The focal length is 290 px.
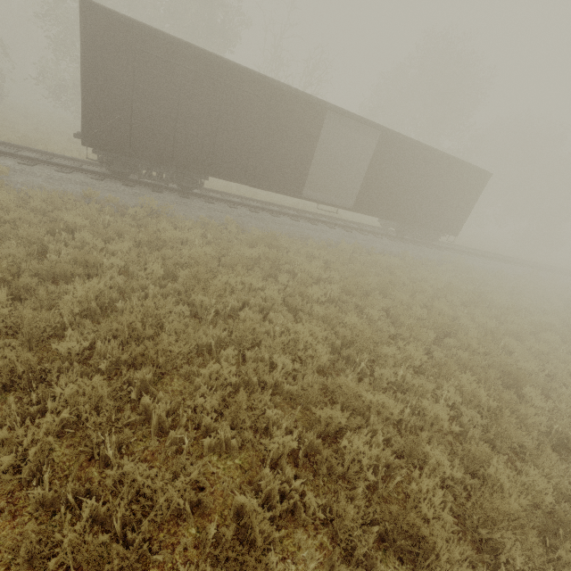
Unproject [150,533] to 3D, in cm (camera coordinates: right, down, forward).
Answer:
(-129, 236, 272)

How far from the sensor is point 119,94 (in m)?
8.78

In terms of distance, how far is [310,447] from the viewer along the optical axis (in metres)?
3.88

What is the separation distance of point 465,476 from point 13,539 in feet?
16.8

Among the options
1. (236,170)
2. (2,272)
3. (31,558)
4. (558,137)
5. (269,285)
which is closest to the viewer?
(31,558)

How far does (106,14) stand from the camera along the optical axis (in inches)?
309

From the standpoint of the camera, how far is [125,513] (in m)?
2.55

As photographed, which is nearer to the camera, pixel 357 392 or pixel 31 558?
pixel 31 558

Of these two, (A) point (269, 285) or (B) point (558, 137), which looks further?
(B) point (558, 137)

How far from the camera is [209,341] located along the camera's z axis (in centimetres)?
498

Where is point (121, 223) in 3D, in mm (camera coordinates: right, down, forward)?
(-4699, -1780, 8195)

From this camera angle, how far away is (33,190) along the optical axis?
8023 mm

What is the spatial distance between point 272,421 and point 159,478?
176 centimetres

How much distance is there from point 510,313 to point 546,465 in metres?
7.85

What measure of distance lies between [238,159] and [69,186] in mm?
5681

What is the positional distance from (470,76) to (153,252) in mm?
32980

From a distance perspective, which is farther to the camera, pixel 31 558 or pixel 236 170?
pixel 236 170

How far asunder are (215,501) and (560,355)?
10.7 metres

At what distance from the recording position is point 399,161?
1321cm

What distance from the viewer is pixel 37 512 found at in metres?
2.59

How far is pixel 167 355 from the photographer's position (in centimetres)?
428

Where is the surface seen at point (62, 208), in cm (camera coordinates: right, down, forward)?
(-619, -215, 794)

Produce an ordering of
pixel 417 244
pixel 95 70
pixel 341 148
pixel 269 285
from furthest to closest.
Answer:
pixel 417 244 → pixel 341 148 → pixel 95 70 → pixel 269 285
